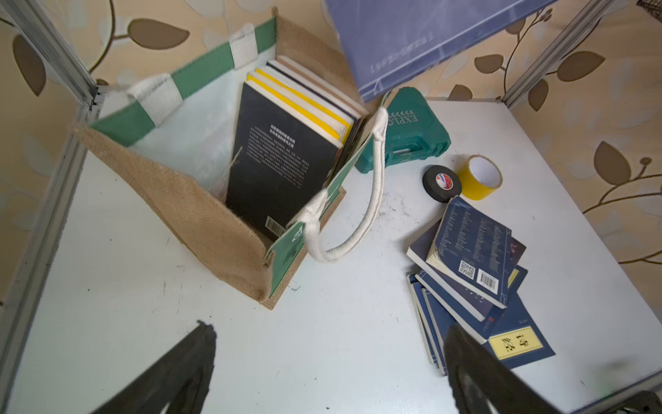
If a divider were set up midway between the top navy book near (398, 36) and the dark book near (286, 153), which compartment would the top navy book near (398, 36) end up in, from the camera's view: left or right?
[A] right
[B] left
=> A
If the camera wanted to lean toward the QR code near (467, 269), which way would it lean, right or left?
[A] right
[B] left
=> A
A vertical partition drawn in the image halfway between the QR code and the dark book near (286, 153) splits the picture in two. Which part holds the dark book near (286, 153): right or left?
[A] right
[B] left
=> B
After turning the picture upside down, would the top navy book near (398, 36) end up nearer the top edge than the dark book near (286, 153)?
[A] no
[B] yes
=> A
